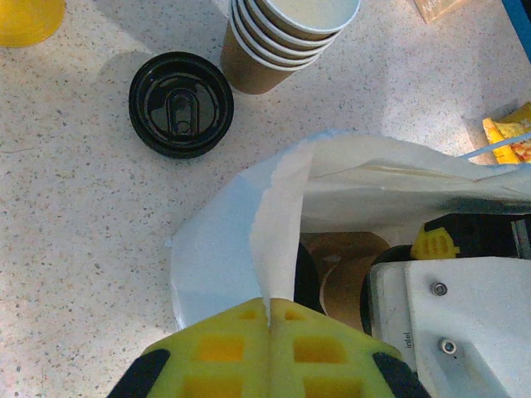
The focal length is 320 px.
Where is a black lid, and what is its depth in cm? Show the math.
Position in the image: (181, 101)
Edge pixels: (181, 52), (181, 157)
Size in the image = 157 - 52 = 105 px
True size ≈ 9.2 cm
Depth = focal length * true size / size in the image = 320 * 9.2 / 105 = 28.0 cm
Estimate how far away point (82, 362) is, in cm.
27.2
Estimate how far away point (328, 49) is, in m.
0.397
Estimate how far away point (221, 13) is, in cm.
35.2
